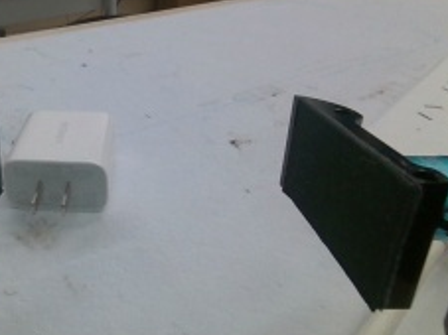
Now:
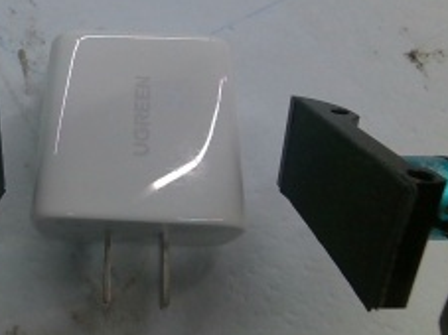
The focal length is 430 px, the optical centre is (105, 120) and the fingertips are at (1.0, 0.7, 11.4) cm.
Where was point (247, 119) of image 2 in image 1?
[129, 164]
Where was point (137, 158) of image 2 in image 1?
[56, 143]
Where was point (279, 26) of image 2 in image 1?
[158, 132]
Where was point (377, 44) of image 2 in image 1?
[214, 138]
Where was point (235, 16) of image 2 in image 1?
[134, 129]
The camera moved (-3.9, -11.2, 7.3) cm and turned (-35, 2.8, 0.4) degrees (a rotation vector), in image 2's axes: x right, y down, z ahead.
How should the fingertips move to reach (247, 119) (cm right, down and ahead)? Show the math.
In image 1: (129, 164)
Lens distortion: small
With the camera's turn undone = (129, 164) rotated by (35, -2.8, -0.4) degrees = (108, -120)
Disparity in y = -120 - 119 = -239 px
Pixels from centre = -120 - 120 = -240 px
Depth = (focal length × move down - pixels from centre × move ahead) / disparity = (430 × (-11.2) - (-240) × 7.3) / (-239) = (-4816 - (-1752)) / (-239) = -3064 / (-239) = 12.8 cm
Right of the camera = (x - centre x) × depth / focal length = (247 - 105) × 12.8 / 430 = 4.2 cm
Down from the camera = (y - centre y) × depth / focal length = (119 - 120) × 12.8 / 430 = 0.0 cm
From the fingertips = (right, down, depth) - fingertips = (4.2, 0.0, 12.8) - (1.0, 0.7, 11.4) = (3.2, -0.7, 1.4) cm
Between the fingers? no
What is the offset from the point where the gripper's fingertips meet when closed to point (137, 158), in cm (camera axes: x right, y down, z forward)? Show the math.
In image 1: (56, 143)
Lens distortion: small
With the camera's turn undone = (56, 143) rotated by (35, -2.8, -0.4) degrees = (22, -149)
Disparity in y = -149 - 158 = -307 px
Pixels from centre = -149 - 120 = -269 px
Depth = (focal length × move down - pixels from centre × move ahead) / disparity = (430 × (-11.2) - (-269) × 7.3) / (-307) = (-4816 - (-1963.7)) / (-307) = -2852.3 / (-307) = 9.3 cm
Right of the camera = (x - centre x) × depth / focal length = (137 - 105) × 9.3 / 430 = 0.7 cm
Down from the camera = (y - centre y) × depth / focal length = (158 - 120) × 9.3 / 430 = 0.8 cm
From the fingertips = (right, down, depth) - fingertips = (0.7, 0.8, 9.3) - (1.0, 0.7, 11.4) = (-0.3, 0.1, -2.1) cm
Between the fingers? yes
